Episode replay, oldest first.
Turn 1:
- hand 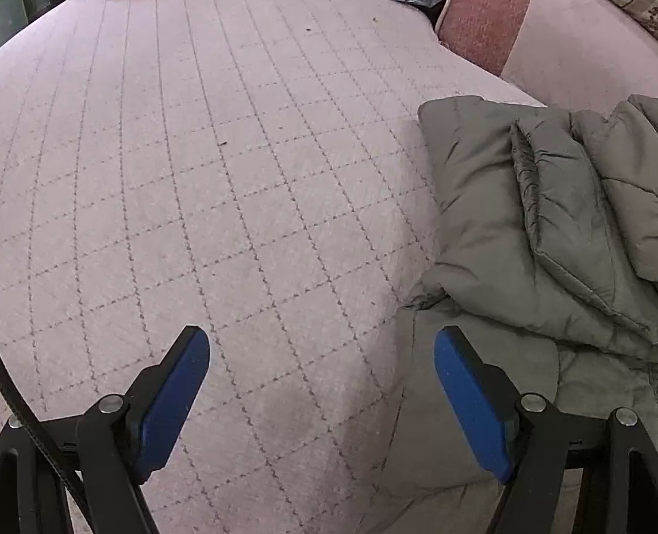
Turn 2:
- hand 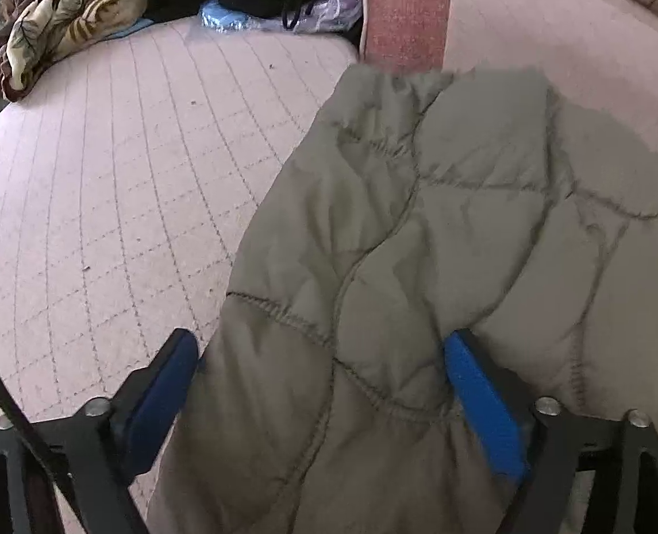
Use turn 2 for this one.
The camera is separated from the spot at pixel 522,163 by 6 inches.
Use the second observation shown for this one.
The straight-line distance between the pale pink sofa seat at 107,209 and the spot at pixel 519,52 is 19 inches.
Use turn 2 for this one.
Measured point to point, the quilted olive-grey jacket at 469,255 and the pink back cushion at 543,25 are 15 inches apart.
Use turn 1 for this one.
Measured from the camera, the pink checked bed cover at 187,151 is 9 inches away.
